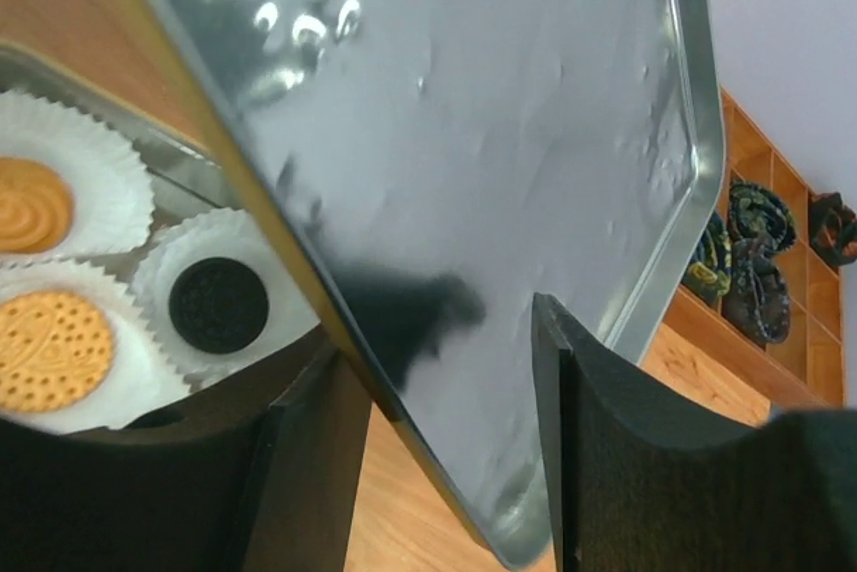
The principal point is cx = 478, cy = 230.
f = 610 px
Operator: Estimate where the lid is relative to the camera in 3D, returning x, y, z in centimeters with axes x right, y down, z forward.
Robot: -0.8, -3.1, 12.7
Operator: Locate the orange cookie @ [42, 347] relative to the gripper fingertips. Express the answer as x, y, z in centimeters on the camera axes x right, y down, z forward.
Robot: -16.8, 2.7, 9.1
